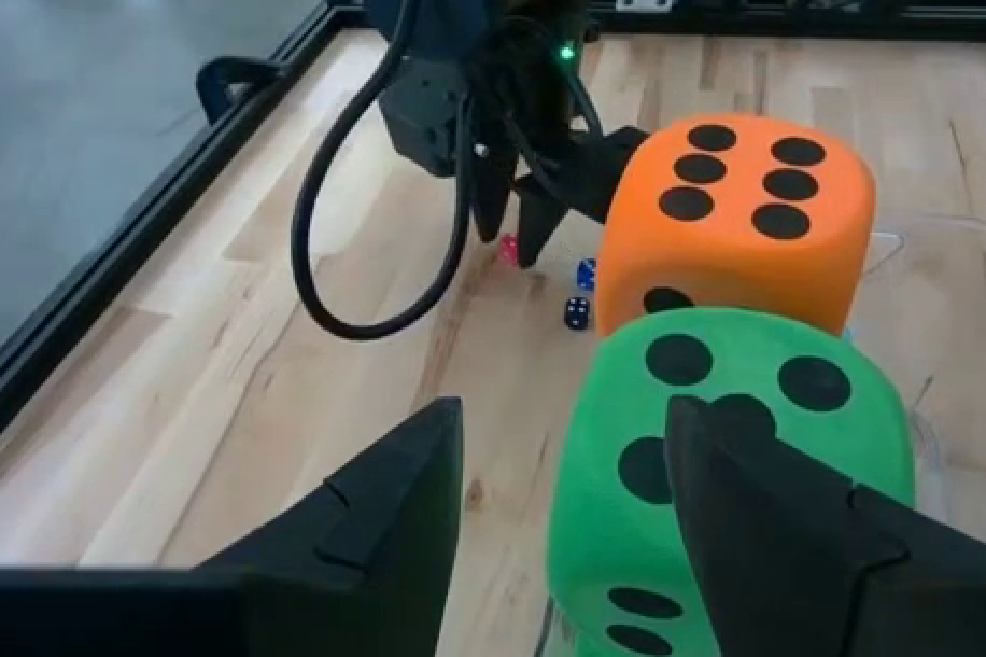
Prompt: What is the lateral distance, with direction, from the gripper tips to the orange die (millimeters)?
Response: 65 mm to the right.

Prompt: Determine the vertical component, in the gripper camera image, of the orange die's offset from the gripper's pointing line. Answer in millimeters.
Response: 10 mm up.

